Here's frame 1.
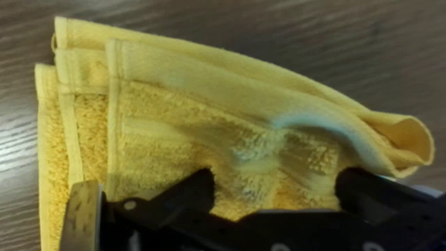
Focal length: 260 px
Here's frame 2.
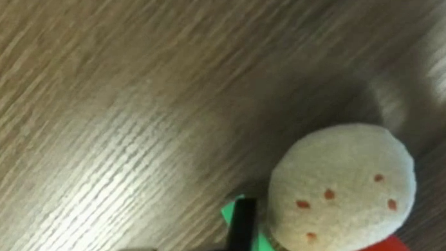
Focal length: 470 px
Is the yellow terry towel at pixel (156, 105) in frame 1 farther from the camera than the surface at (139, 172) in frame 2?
No.
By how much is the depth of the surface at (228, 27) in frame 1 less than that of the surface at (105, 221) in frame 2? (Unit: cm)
5.0 cm.
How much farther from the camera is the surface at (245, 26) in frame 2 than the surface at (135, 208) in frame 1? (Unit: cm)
4.5 cm.
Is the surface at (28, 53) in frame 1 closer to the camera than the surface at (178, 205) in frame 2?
Yes.
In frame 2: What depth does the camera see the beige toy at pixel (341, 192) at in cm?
13.3 cm.
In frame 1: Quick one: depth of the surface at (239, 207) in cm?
13.9 cm.
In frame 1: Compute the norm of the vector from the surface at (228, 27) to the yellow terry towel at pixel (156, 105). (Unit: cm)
5.5 cm.
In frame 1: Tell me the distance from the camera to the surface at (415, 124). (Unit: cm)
11.9 cm.
